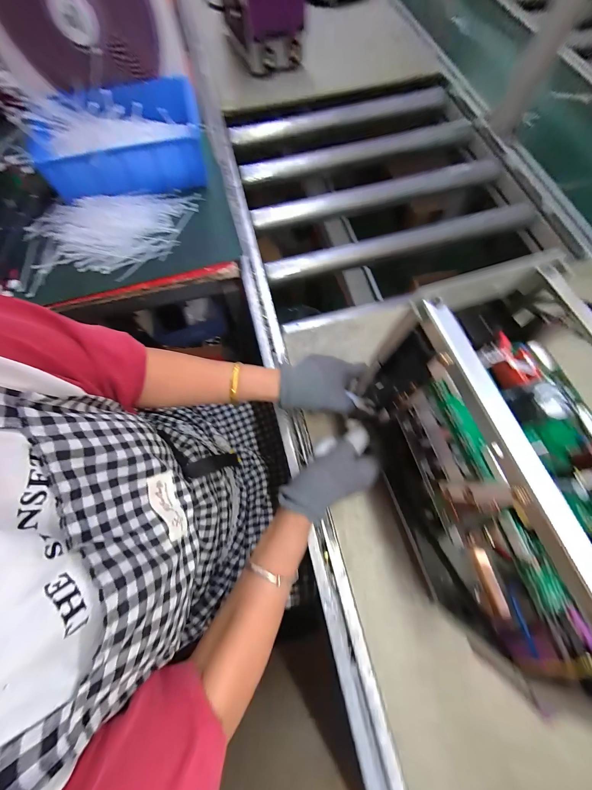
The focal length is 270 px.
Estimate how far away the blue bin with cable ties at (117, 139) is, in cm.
52.5
